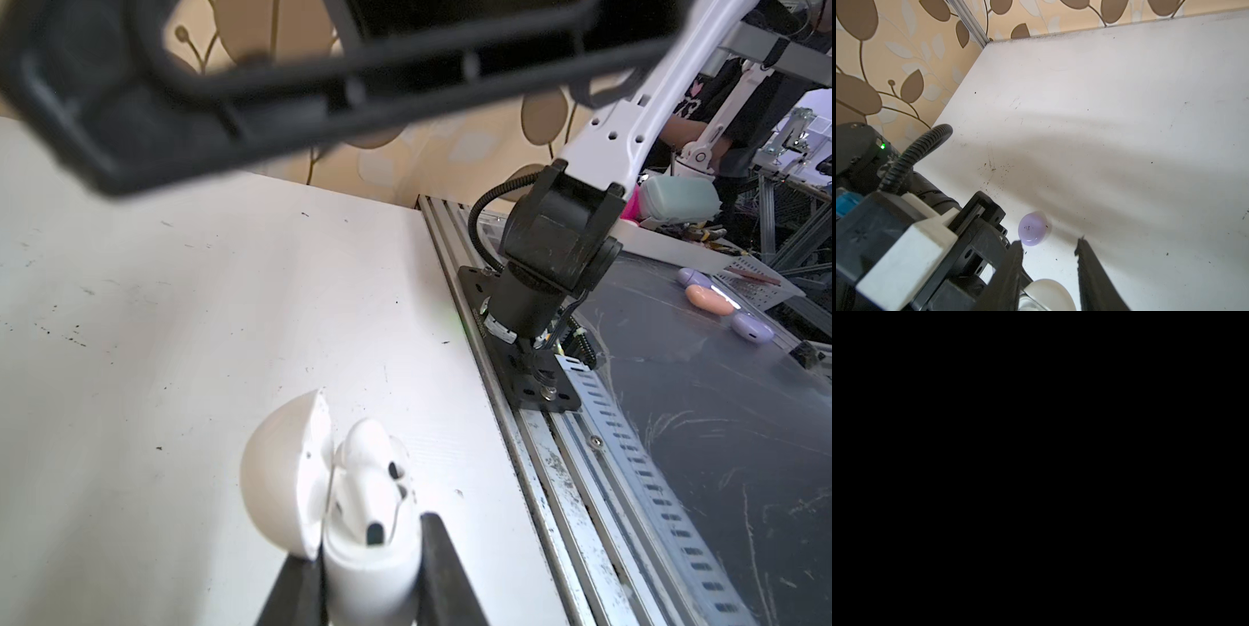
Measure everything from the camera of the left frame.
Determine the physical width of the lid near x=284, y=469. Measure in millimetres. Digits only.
19
